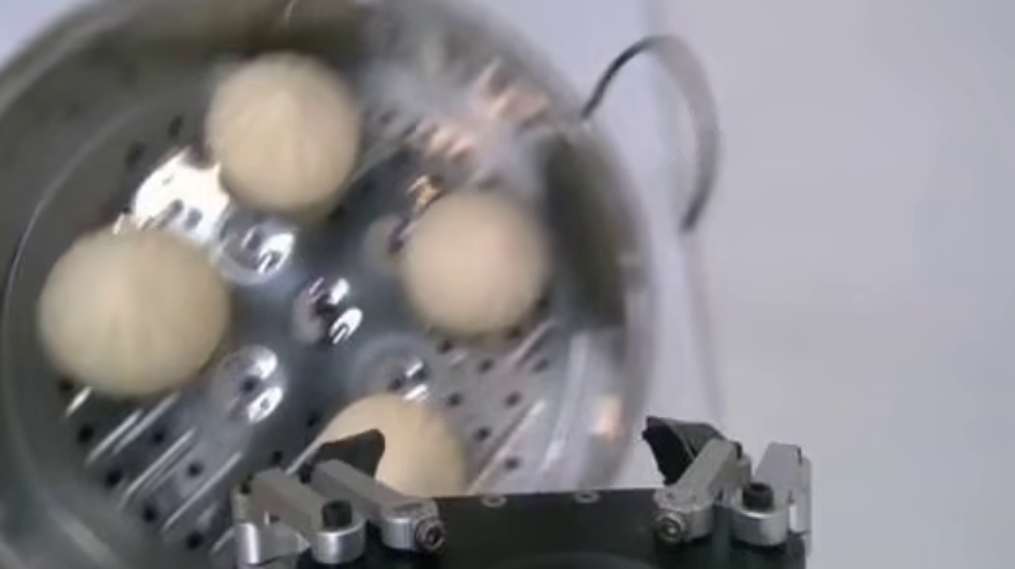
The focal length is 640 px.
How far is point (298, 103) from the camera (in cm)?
30.7
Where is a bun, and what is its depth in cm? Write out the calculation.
Pixel: (477, 259)
Edge pixels: (414, 227), (535, 304)
Size in pixels = sqrt((535 - 414)^2 + (304 - 227)^2) = 143 px
True size ≈ 7.1 cm
Depth = focal length * true size / size in pixels = 640 * 7.1 / 143 = 31.8 cm
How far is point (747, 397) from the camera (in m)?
0.56
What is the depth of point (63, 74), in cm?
26.6
